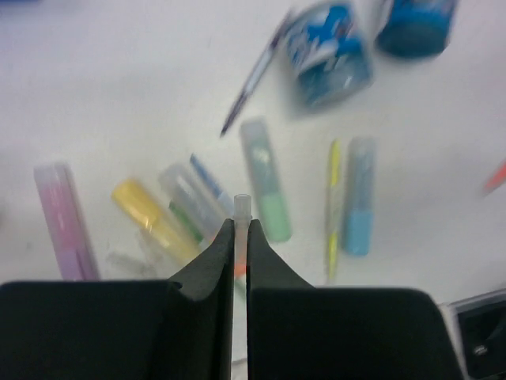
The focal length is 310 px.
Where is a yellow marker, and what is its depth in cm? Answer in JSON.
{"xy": [150, 215], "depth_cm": 29.6}
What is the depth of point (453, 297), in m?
0.37
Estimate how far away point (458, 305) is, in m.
0.36
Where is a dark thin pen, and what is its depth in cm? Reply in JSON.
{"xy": [253, 79], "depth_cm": 33.1}
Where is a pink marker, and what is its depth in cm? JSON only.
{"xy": [59, 218], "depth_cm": 28.1}
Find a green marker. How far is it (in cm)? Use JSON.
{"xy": [265, 180], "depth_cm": 32.6}
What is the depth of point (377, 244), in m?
0.35
